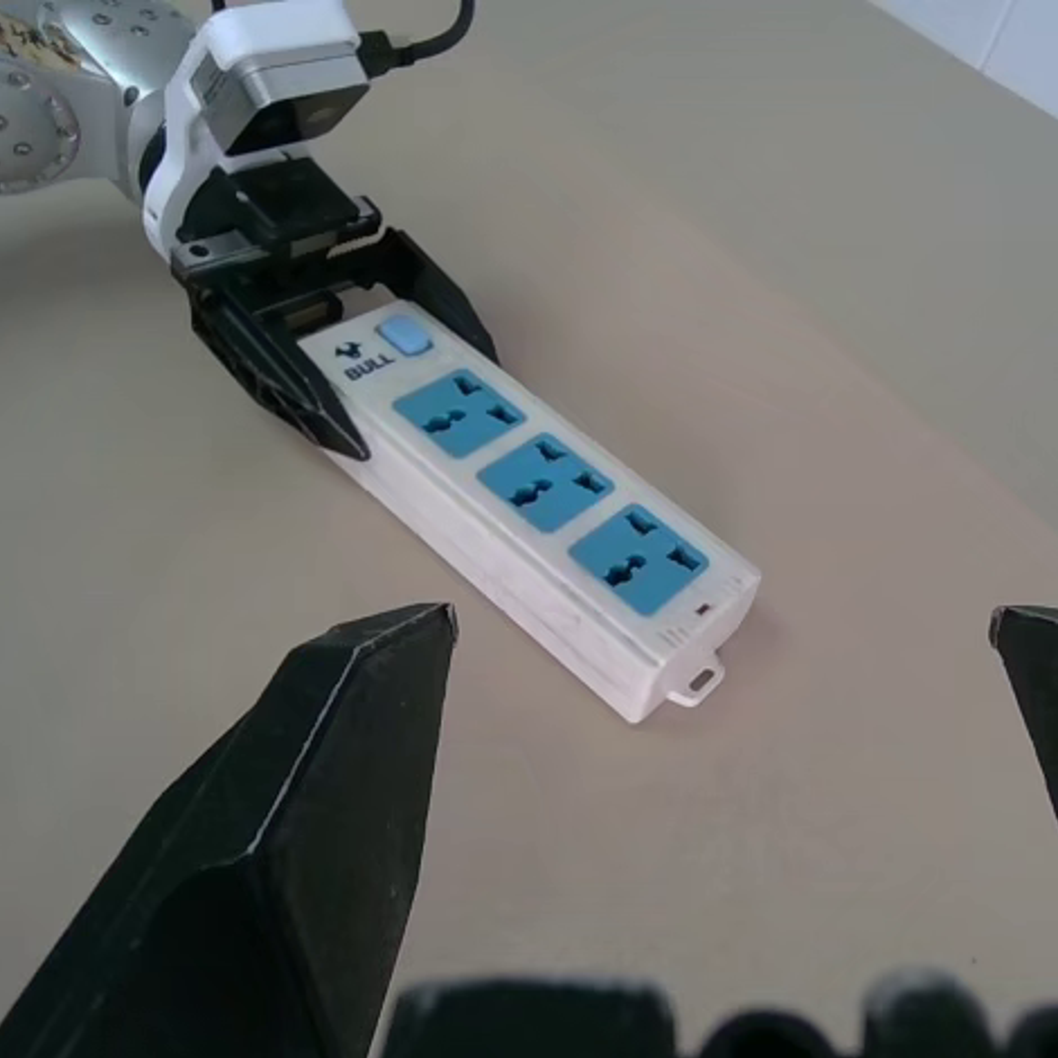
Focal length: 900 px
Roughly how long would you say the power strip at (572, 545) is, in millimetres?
181 mm
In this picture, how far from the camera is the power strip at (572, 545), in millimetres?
275 mm
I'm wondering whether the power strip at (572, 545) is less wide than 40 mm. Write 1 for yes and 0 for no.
0
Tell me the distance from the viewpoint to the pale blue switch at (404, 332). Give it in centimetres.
32 cm
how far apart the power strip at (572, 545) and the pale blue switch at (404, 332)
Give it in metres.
0.11 m
